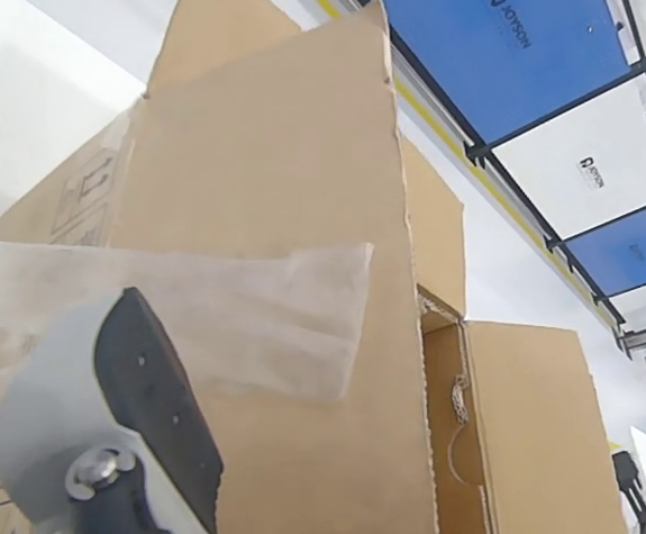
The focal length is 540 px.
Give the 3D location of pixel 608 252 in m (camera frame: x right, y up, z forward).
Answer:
(2.326, 0.133, 4.099)

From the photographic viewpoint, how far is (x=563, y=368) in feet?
1.468

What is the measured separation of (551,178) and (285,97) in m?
3.671

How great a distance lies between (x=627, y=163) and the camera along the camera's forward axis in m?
3.280

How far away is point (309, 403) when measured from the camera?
147mm

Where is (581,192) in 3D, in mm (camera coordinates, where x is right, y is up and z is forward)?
(1808, 533, 3573)

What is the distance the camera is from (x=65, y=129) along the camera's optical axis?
423 millimetres

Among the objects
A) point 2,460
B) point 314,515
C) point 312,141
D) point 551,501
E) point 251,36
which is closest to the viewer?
point 2,460

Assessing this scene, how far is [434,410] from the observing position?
0.427m

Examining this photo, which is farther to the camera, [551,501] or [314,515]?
[551,501]

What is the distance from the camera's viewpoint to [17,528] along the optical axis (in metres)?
0.175

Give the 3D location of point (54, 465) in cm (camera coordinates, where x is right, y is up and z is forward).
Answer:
(-4.1, -3.1, 8.7)

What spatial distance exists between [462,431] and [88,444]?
363 mm

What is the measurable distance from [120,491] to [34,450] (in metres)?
0.017

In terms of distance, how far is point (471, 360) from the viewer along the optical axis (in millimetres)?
433

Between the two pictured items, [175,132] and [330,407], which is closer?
[330,407]

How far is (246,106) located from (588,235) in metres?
4.282

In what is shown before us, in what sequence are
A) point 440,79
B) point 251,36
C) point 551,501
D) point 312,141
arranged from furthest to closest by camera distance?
point 440,79, point 551,501, point 251,36, point 312,141

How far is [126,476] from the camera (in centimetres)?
8.4

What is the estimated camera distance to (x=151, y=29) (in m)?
1.529

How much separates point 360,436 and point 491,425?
12.07 inches

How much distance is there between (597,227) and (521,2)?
2.069 metres

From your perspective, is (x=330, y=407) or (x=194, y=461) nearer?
(x=194, y=461)
